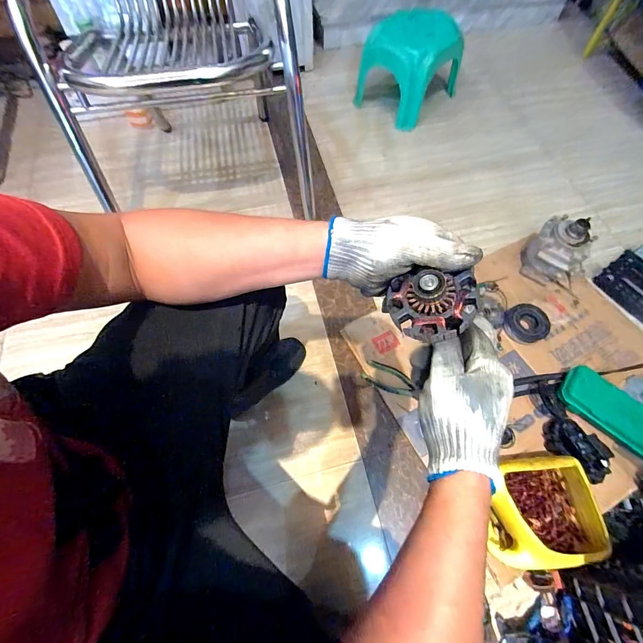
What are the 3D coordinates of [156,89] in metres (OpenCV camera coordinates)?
(-0.326, -0.461, 0.685)

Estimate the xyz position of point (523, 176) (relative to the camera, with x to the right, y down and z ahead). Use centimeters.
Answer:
(72.5, -52.1, 118.1)

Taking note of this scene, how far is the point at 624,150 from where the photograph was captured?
1234 millimetres

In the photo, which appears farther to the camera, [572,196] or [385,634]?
[572,196]

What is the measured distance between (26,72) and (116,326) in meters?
1.53

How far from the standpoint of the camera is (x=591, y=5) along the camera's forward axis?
5.736ft

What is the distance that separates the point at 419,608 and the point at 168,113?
155.6 centimetres

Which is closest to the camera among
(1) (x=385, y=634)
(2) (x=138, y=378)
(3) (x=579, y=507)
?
(1) (x=385, y=634)

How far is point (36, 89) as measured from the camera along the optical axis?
1.30 m

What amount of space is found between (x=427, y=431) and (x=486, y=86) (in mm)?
1844

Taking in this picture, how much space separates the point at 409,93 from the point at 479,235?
1.988 ft

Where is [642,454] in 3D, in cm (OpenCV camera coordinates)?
(68.1, 28.2, 68.1)

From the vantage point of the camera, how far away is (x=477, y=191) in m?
1.17

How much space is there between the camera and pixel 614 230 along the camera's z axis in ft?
3.47

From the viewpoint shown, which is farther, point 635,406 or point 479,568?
point 635,406

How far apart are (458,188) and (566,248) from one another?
46.8cm

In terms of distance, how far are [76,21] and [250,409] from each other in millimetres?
1346

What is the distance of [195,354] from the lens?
0.41 m

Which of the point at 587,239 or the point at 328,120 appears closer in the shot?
the point at 587,239

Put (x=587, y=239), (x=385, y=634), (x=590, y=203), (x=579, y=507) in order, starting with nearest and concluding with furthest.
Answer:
(x=385, y=634) < (x=579, y=507) < (x=587, y=239) < (x=590, y=203)

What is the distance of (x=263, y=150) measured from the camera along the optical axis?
124.2 centimetres

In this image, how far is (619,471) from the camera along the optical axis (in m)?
0.68

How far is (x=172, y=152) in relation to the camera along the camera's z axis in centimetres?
117.2
